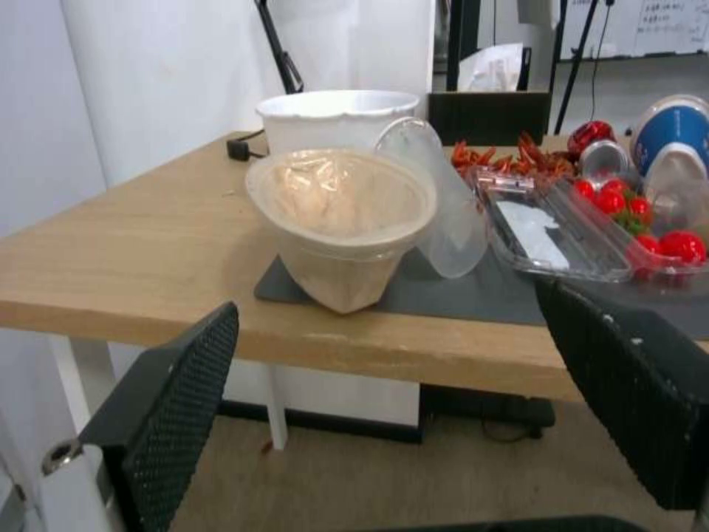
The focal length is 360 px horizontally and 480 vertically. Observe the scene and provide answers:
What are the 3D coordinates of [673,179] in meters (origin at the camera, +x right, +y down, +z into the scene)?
(0.356, -0.081, 0.400)

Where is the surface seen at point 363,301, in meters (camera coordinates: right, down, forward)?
(0.006, 0.015, 0.261)

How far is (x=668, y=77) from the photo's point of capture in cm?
239.1

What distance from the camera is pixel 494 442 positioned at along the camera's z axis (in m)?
1.112

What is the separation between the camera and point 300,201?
0.349m

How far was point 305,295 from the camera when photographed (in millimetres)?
291

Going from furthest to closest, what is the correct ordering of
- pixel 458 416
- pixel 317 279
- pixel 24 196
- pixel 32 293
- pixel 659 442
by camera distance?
pixel 458 416 > pixel 24 196 > pixel 32 293 > pixel 317 279 > pixel 659 442

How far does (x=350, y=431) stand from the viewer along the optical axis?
1.141 m

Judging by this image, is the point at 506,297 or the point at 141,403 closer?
the point at 141,403

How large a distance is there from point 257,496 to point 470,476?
60.2 centimetres

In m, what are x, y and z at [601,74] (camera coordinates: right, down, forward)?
(1.692, -1.038, 2.455)

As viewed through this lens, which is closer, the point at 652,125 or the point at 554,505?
the point at 652,125

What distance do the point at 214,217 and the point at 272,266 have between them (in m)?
0.153

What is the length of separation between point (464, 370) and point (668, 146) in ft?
1.175

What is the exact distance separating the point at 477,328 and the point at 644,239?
6.48 inches

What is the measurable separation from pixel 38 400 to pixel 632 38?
3.017m

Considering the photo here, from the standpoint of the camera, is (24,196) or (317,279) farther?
(24,196)

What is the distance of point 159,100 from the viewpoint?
89.0 cm

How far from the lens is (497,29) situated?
7.781 feet

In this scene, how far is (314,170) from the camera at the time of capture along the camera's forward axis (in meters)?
0.363

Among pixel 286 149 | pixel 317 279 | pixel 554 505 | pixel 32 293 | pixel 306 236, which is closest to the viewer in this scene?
pixel 306 236

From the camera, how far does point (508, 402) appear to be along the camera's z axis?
1.137 metres

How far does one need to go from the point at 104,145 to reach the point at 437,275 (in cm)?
102.6
